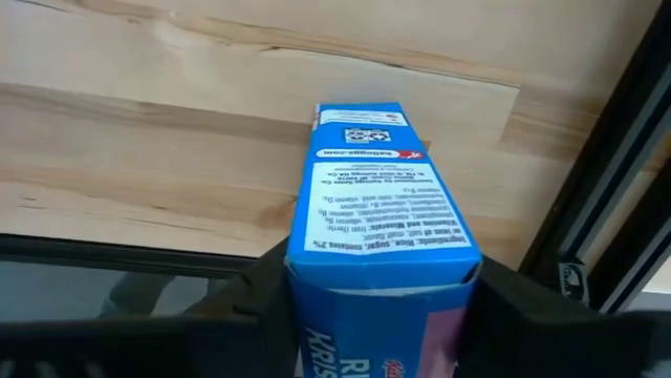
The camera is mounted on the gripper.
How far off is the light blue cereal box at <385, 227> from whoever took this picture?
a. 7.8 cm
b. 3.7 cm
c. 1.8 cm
a
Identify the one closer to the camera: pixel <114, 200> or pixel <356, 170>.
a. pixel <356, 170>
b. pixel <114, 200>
a
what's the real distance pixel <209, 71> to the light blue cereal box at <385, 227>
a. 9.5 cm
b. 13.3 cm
b
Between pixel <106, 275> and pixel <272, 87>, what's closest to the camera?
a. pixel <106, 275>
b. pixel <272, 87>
b
